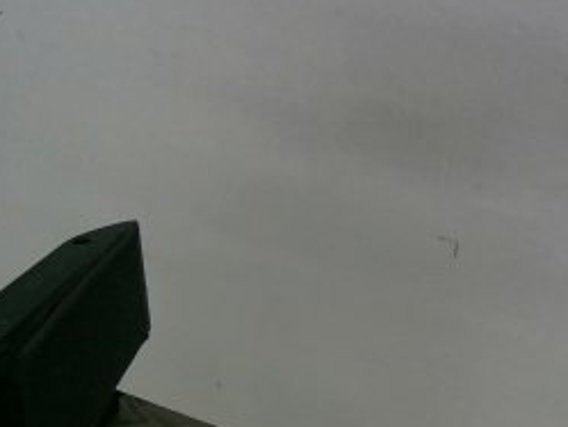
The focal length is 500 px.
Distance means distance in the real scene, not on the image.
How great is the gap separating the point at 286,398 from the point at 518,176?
0.119 metres

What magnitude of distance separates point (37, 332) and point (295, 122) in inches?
4.55

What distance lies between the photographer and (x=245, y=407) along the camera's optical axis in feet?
0.657

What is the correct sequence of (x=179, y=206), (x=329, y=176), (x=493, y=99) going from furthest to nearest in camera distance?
1. (x=179, y=206)
2. (x=329, y=176)
3. (x=493, y=99)

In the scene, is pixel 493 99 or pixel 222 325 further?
pixel 222 325

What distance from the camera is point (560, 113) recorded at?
5.48 inches

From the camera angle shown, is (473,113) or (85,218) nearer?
(473,113)

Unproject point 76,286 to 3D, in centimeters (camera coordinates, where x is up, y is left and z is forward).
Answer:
(-1.1, 3.1, 7.6)

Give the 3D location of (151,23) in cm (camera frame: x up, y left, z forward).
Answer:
(6.5, 4.5, 17.5)

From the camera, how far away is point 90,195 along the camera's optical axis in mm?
200

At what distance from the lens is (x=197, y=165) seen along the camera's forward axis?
7.16 inches

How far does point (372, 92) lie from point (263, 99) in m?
0.037

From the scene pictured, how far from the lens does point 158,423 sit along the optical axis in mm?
332

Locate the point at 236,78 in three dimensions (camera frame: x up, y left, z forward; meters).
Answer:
(0.046, 0.016, 0.170)

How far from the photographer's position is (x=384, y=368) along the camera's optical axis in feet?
0.579

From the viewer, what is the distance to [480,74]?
5.67 inches

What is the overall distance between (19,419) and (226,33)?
0.135 metres

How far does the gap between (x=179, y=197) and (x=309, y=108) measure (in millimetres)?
60

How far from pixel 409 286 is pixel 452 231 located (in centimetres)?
2.4

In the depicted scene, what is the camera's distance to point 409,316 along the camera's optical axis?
0.554 ft

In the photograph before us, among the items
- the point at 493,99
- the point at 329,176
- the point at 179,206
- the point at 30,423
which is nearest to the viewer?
the point at 30,423

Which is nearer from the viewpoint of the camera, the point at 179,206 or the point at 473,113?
the point at 473,113

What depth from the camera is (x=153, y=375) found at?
21.2 cm
